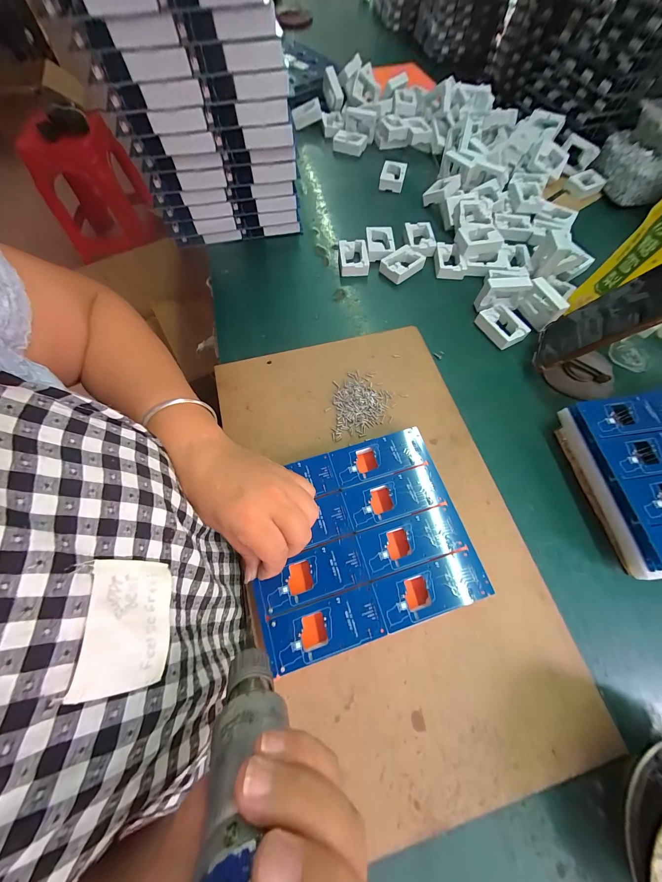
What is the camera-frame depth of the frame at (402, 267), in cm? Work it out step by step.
Edges: (383, 276), (419, 252)
Real size parallel to the image plane ≈ 6.2 cm
Size in the image = √((419 - 383)² + (276 - 252)²) = 43 px
Focal length ≈ 280 px
Depth = focal length · real size / size in the image = 280 · 6.2 / 43 = 40.4 cm
